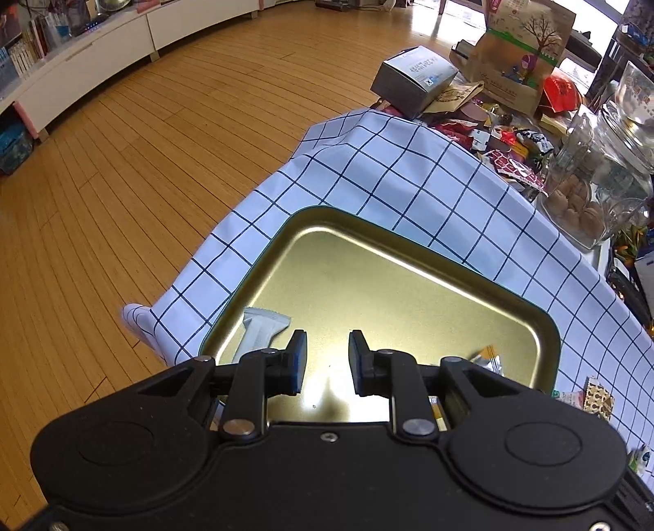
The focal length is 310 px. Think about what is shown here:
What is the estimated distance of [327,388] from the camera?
23.8 cm

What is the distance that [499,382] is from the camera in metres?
0.074

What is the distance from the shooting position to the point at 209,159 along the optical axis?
74.7cm

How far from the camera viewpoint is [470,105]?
36.7 centimetres

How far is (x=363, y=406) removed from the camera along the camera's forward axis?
0.233m

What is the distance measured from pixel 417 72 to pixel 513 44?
0.684ft

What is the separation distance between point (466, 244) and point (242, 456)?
29.0cm

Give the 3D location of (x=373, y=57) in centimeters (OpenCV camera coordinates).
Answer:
(18.8, -91.1, 110.2)

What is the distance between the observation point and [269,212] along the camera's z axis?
312 millimetres

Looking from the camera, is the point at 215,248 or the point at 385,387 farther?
the point at 215,248

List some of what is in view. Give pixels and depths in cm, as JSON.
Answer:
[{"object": "gold tray", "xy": [409, 245], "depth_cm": 28.2}]

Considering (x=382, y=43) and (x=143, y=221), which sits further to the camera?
(x=382, y=43)

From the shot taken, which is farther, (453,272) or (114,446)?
(453,272)

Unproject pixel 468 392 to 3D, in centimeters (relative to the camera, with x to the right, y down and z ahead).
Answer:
(3.7, 3.4, 7.1)

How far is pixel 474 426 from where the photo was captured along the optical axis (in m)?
0.056

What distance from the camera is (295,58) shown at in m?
1.056

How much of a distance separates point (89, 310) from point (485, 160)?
0.795 meters

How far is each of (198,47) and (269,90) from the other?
0.710 m
